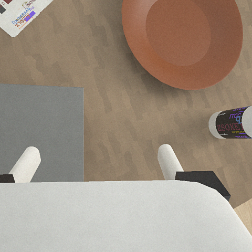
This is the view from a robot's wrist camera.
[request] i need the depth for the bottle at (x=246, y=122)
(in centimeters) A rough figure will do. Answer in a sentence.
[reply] Along the camera's viewing axis, the bottle at (x=246, y=122) is 26 centimeters out.
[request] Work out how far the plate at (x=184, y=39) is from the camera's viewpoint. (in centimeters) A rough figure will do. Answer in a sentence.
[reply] Relative to the camera, the plate at (x=184, y=39) sits at a depth of 31 centimeters.
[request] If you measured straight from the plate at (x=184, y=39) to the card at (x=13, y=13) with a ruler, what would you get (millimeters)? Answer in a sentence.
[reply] The vector from the plate at (x=184, y=39) to the card at (x=13, y=13) has a length of 249 millimeters.
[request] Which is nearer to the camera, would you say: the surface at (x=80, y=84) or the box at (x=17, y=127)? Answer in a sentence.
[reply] Comparing how far the surface at (x=80, y=84) and the box at (x=17, y=127) are from the camera, the nearer is the box at (x=17, y=127).
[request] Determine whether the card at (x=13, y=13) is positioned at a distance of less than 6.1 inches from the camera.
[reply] no
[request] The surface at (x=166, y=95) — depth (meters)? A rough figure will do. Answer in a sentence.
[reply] Seen from the camera, the surface at (x=166, y=95) lies at a depth of 0.30 meters.
